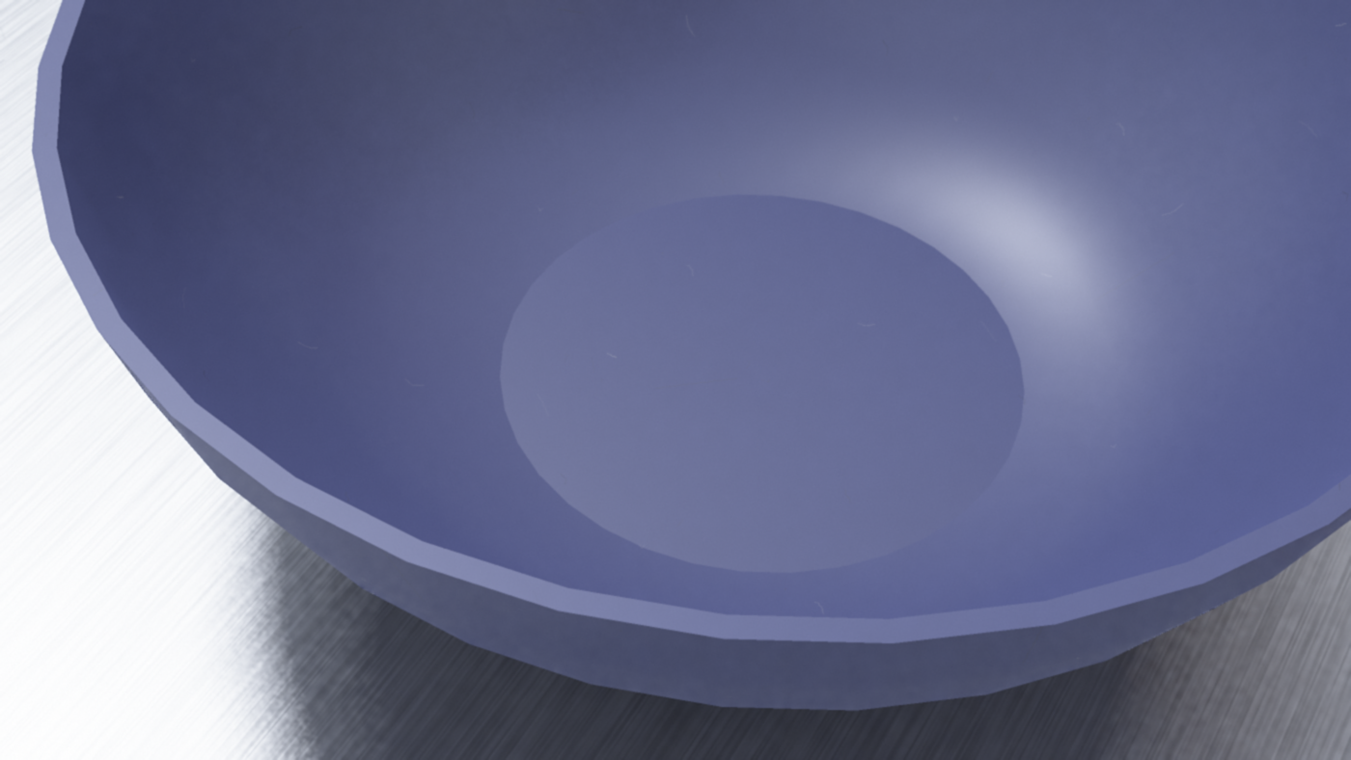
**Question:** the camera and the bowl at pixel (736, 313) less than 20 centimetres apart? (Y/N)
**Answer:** N

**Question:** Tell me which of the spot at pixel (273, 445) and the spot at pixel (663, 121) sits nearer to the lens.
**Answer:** the spot at pixel (273, 445)

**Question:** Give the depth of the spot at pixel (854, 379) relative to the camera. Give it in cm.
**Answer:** 31.6 centimetres

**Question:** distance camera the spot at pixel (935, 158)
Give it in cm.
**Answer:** 34.6 centimetres

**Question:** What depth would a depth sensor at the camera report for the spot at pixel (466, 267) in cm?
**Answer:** 32.8 centimetres

